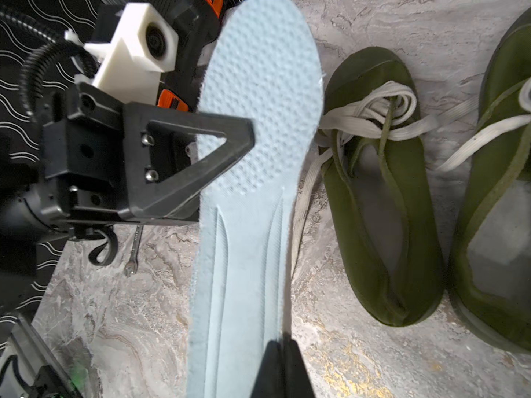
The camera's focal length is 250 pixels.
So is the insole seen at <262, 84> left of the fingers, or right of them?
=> Left.
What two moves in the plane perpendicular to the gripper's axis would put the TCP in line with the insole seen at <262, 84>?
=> Left by 1.4 cm, up by 8.7 cm.
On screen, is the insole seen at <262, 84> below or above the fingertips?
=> Above.
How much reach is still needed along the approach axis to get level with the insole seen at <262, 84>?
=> 9.3 cm.
